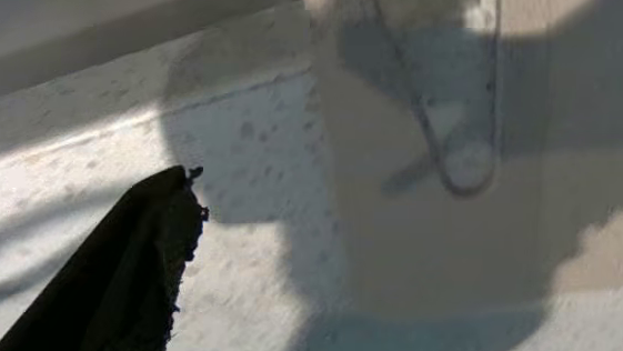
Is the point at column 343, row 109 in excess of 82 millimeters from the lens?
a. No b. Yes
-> b
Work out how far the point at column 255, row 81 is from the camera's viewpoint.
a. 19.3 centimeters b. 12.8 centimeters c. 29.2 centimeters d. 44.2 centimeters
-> a
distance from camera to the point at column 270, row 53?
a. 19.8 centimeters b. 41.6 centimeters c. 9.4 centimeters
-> a
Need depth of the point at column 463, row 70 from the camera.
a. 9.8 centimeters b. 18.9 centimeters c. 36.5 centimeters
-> b
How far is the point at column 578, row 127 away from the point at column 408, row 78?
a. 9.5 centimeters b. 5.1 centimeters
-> b
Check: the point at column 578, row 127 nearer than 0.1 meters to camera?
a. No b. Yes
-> a
